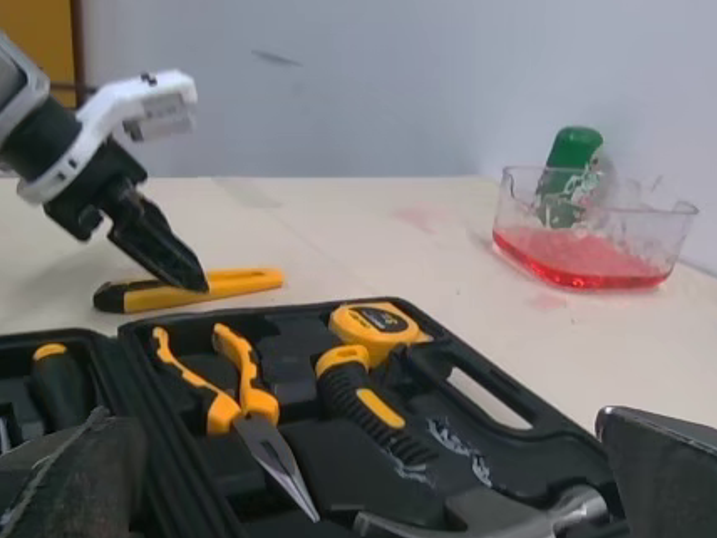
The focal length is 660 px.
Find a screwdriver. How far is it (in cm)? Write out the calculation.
Position in the image: (57, 379)
Endpoints: (37, 396), (83, 374)
Apparent size = √((83 − 37)² + (396 − 374)²) = 51 px
Actual size ≈ 2.2 cm
Distance = focal length × actual size / apparent size = 660 × 2.2 / 51 = 28.5 cm
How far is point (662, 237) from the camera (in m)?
0.571
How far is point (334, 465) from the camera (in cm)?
26.9
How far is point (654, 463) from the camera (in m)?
0.084
